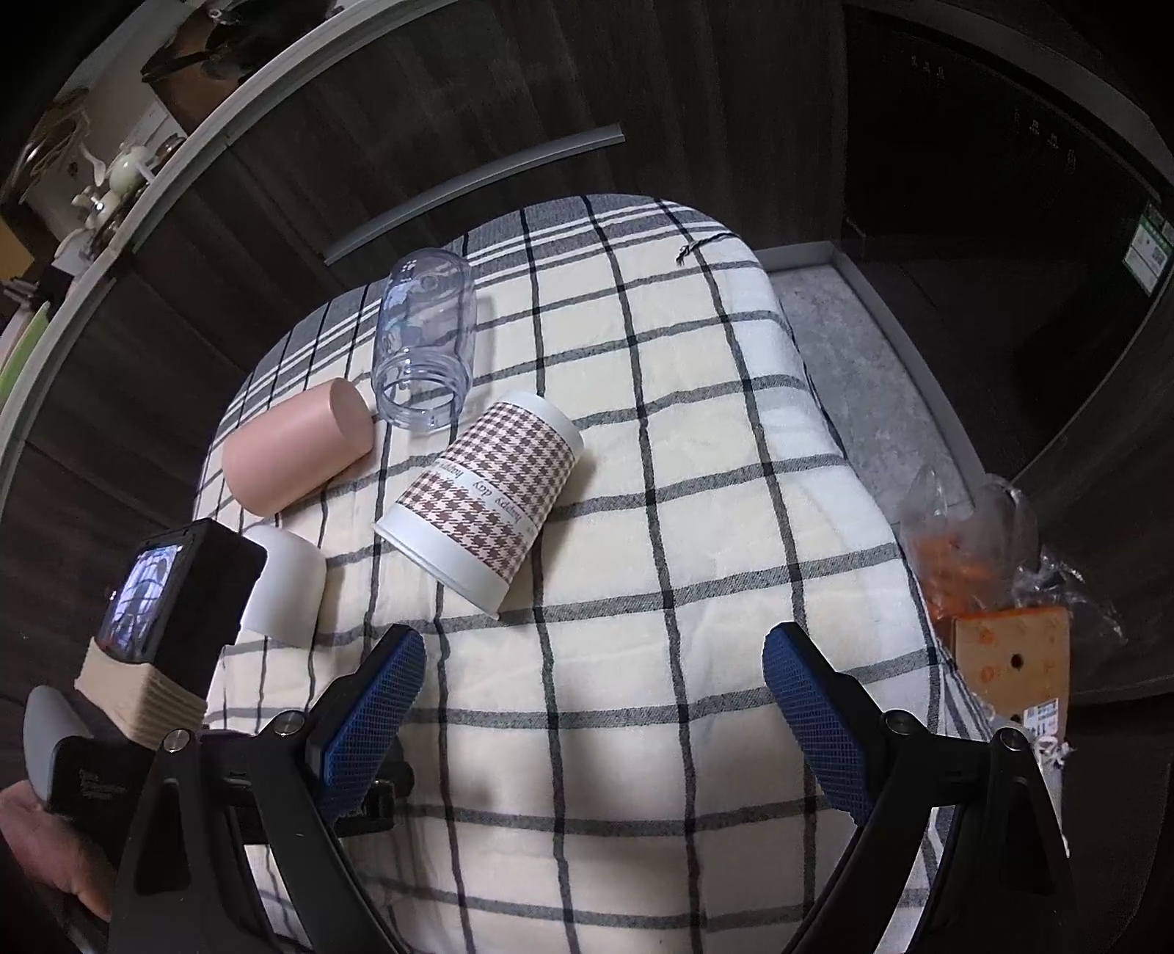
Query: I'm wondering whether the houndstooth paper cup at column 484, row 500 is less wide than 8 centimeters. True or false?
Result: True.
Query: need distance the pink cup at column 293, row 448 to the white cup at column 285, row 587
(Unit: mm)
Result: 93 millimeters.
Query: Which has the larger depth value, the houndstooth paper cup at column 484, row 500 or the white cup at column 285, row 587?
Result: The white cup.
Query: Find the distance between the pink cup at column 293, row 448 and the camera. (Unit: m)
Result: 0.247 meters.
